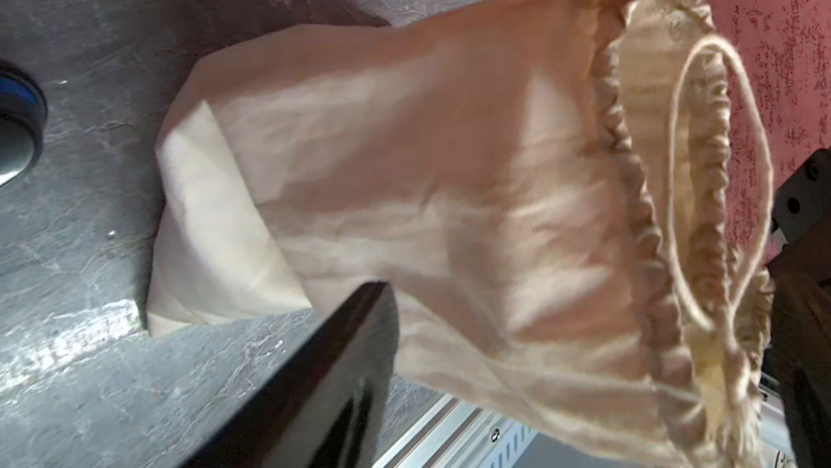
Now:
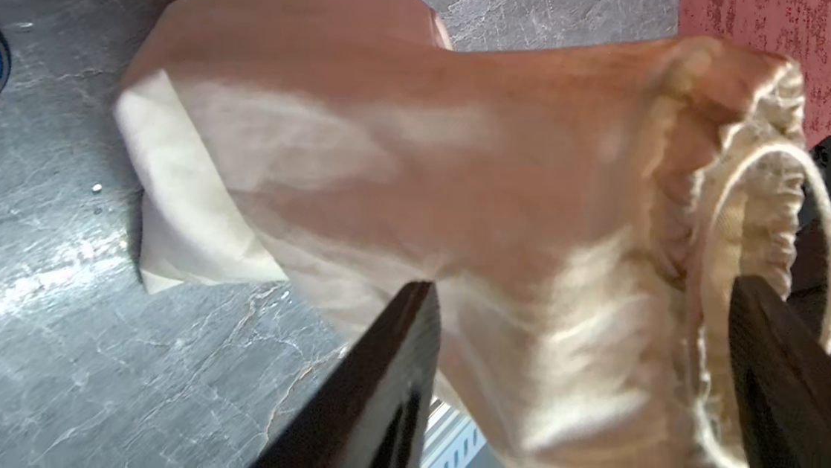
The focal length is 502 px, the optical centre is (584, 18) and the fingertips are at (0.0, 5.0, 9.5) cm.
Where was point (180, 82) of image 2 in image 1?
[218, 104]
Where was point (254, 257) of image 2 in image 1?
[268, 286]
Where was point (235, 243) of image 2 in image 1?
[253, 270]
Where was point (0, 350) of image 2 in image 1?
[12, 393]
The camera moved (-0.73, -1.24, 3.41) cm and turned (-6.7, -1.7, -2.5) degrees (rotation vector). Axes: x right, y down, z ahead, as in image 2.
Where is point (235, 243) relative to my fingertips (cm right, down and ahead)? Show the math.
In image 1: (253, 270)
Lens distortion: small
Without the rotation = (253, 270) rotated by (6.7, 1.7, 2.5) degrees = (280, 183)
Parallax in y = 183 - 243 = -60 px
Pixels from centre = 183 - 18 = 165 px
Depth = (focal length * move down - pixels from centre * move ahead) / parallax = (502 * (-1.24) - 165 * 3.41) / (-60) = (-622.48 - 562.65) / (-60) = -1185.13 / (-60) = 19.8 cm
Right of the camera: about -13.8 cm
Down from the camera: about 8.3 cm
From the fingertips = (right, down, depth) - fingertips = (-13.8, 8.3, 19.8) - (0.0, 5.0, 9.5) = (-13.8, 3.3, 10.3) cm
Between the fingers? no
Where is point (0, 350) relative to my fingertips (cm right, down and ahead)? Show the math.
In image 1: (12, 393)
Lens distortion: small
Without the rotation = (12, 393) rotated by (6.7, 1.7, 2.5) degrees = (70, 277)
Parallax in y = 277 - 350 = -73 px
Pixels from centre = 277 - 18 = 259 px
Depth = (focal length * move down - pixels from centre * move ahead) / parallax = (502 * (-1.24) - 259 * 3.41) / (-73) = (-622.48 - 883.19) / (-73) = -1505.67 / (-73) = 20.6 cm
Right of the camera: about -24.0 cm
Down from the camera: about 12.8 cm
From the fingertips = (right, down, depth) - fingertips = (-24.0, 12.8, 20.6) - (0.0, 5.0, 9.5) = (-24.0, 7.8, 11.1) cm
Between the fingers? no
